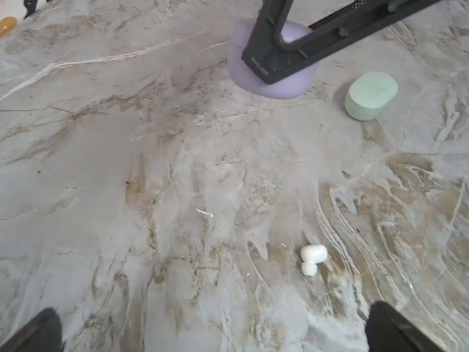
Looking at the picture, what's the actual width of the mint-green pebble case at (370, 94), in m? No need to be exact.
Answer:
About 0.04 m
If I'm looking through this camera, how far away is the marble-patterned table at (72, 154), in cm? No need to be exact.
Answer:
About 34 cm
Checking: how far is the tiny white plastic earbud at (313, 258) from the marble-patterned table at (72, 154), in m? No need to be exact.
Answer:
About 0.26 m
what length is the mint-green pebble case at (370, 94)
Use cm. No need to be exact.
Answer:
About 6 cm
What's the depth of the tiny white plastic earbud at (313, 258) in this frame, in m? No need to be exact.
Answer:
About 0.26 m
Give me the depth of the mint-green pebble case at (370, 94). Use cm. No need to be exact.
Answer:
About 33 cm
